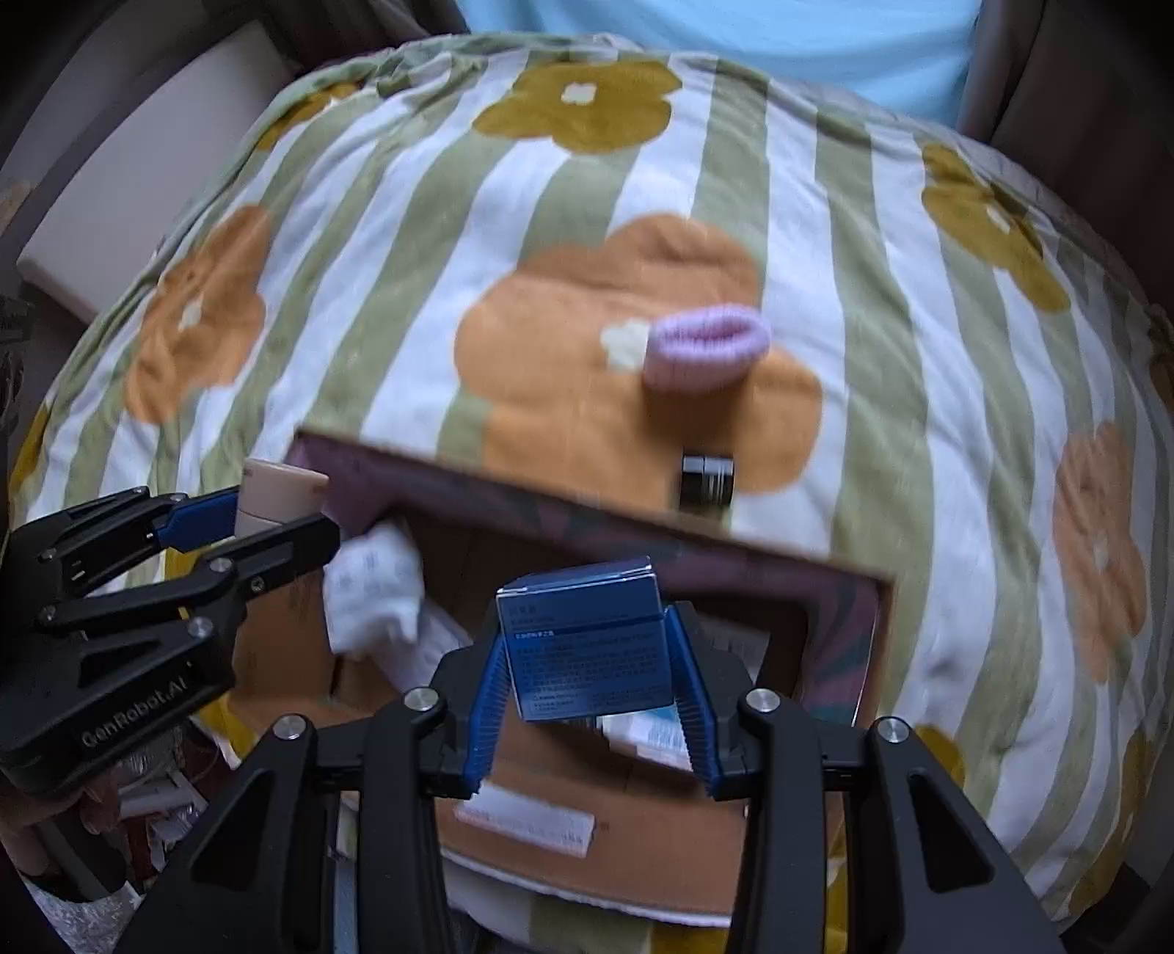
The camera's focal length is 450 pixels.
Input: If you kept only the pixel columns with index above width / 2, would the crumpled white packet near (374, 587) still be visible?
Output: no
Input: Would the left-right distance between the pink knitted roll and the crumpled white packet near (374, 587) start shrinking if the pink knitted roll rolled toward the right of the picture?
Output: no
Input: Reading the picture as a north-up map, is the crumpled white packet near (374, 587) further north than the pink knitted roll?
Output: no
